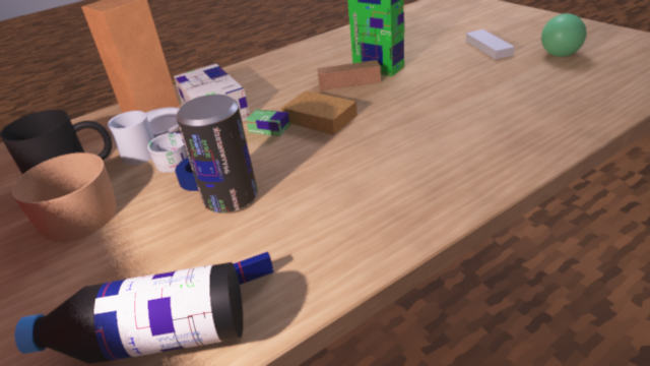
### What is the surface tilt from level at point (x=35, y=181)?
Around 87°

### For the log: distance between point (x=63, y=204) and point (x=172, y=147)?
Around 0.19 m

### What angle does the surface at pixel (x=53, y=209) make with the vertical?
Around 2°

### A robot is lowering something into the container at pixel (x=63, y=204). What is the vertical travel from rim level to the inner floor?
Around 0.06 m

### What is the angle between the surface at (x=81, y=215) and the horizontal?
Around 85°

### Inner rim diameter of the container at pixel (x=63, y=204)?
Around 0.09 m

